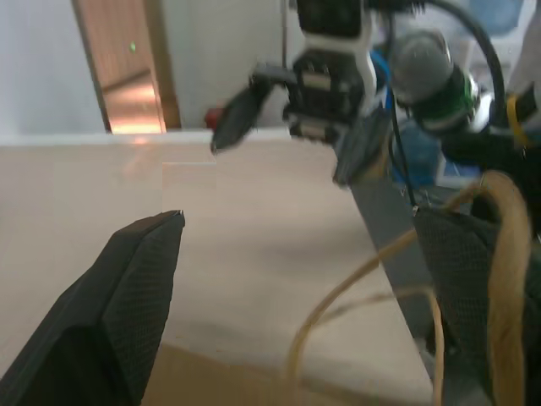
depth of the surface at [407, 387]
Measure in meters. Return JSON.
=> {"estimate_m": 0.243}
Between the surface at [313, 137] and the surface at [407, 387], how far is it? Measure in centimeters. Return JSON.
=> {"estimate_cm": 19.9}
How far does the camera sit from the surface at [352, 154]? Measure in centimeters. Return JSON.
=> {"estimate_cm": 18.0}
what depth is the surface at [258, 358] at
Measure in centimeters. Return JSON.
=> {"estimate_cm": 26.4}
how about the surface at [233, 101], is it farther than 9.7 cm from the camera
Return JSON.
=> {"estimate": true}
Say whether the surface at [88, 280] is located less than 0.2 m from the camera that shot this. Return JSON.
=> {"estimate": true}
